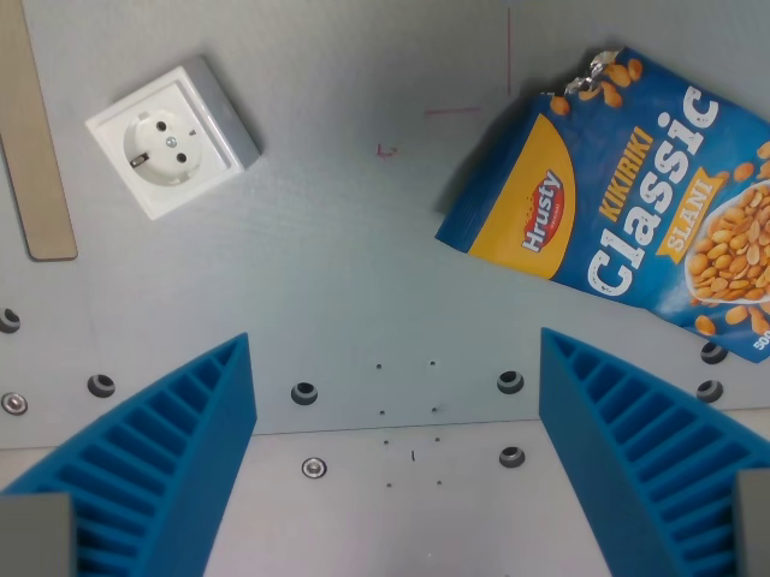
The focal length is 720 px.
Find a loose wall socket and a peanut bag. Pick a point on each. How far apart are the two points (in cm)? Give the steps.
Loose wall socket: pixel (171, 140), depth: about 49.0 cm
Peanut bag: pixel (638, 198), depth: about 50.9 cm
Difference in the image plane: about 32.1 cm
Depth difference = 50.9 - 49.0 = 1.9 cm
Total distance = sqrt(difference in the image plane^2 + depth difference^2) = sqrt(32.1^2 + 1.9^2) = 32.2 cm
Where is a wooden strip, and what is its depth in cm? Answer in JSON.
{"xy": [34, 144], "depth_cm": 55.1}
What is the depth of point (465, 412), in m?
0.662
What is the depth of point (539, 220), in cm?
52.0
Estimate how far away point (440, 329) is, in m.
0.624
